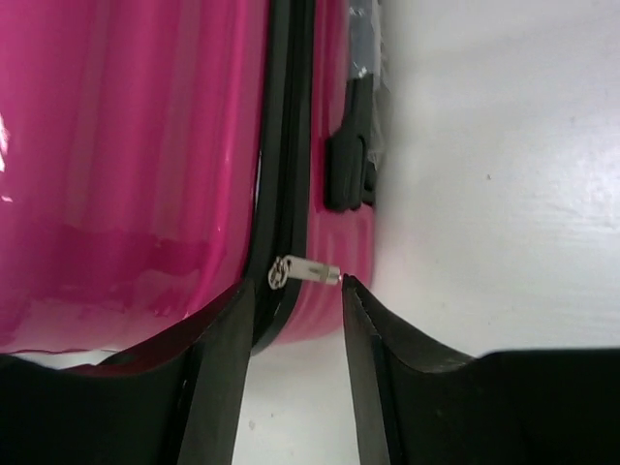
I need to know: is the spot at (202,441) nearer the camera than the spot at (316,447) is? Return a boolean.
true

How far does the spot at (562,126) lie from the point of view of this shot? Measure in cm. Roughly is fine.
23

How far away does the spot at (450,204) sit from the point where this was shot? Measure in cm. Roughly is fine.
26

Say the depth of the spot at (455,342). Measure in cm. Roughly is fine.
24

Compute the depth of the spot at (604,239) in camera coordinates. Measure in cm. Roughly is fine.
21

